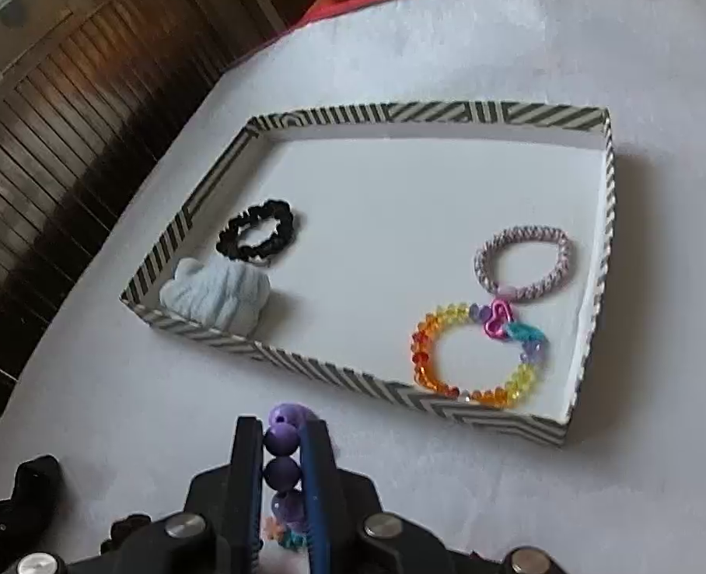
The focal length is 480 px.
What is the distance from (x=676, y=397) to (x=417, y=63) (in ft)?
1.172

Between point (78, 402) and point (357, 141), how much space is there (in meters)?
0.335

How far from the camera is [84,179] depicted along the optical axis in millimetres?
548

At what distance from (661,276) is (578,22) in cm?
24.9

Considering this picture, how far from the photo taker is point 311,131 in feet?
1.414

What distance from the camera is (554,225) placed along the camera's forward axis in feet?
0.944

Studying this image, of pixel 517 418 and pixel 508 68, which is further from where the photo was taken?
pixel 508 68

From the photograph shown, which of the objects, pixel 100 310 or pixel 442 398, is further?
pixel 100 310

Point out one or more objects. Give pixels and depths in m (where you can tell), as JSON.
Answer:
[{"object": "striped tray", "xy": [186, 215], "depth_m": 0.393}, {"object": "black scrunchie", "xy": [256, 228], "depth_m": 0.390}, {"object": "pink bracelet", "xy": [525, 261]}, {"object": "purple bead bracelet", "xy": [281, 452]}, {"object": "rainbow bead bracelet", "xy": [482, 358]}, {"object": "pale blue scrunchie", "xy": [218, 296], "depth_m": 0.304}]

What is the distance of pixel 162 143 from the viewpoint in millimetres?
648

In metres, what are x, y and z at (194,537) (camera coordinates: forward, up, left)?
(0.068, -0.041, 0.025)

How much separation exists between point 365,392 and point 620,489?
0.149m

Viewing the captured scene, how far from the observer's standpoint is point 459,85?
39.2 cm

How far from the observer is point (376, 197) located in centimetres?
36.1

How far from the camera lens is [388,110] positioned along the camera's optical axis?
376 millimetres

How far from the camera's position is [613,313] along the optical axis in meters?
0.241

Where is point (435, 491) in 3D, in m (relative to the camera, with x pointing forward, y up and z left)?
(0.221, -0.101, -0.044)

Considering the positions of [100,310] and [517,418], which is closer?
[517,418]
